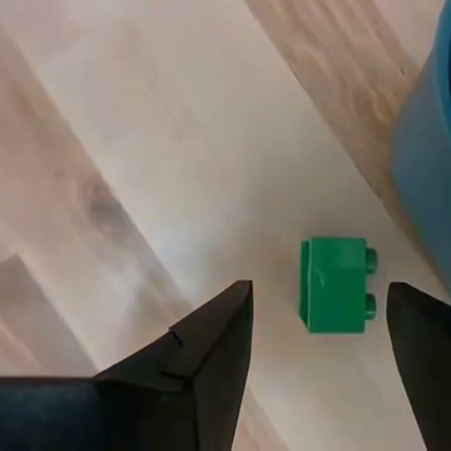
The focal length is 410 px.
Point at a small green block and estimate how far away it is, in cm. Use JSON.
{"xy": [335, 287], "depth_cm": 13.6}
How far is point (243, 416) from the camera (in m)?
0.161
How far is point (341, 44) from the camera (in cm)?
17.1
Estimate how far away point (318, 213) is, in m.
0.167
